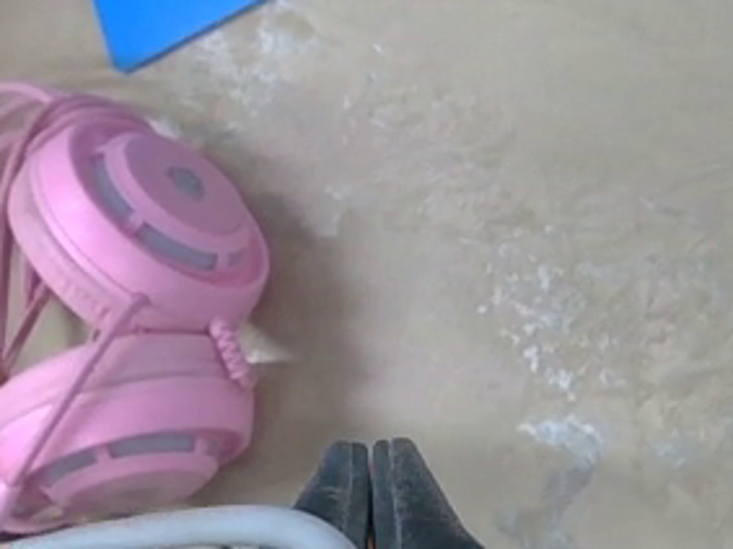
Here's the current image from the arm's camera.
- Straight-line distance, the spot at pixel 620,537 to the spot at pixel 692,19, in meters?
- The spot at pixel 620,537 and the spot at pixel 692,19 sit about 0.197 m from each other.
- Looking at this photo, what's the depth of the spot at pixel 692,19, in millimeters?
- The camera is separated from the spot at pixel 692,19 by 428 mm.
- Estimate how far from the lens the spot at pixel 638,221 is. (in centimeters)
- The estimated depth of the spot at pixel 638,221 from the camera is 42.7 cm.
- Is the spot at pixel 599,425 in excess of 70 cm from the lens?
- No.
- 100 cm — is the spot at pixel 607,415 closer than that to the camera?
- Yes.
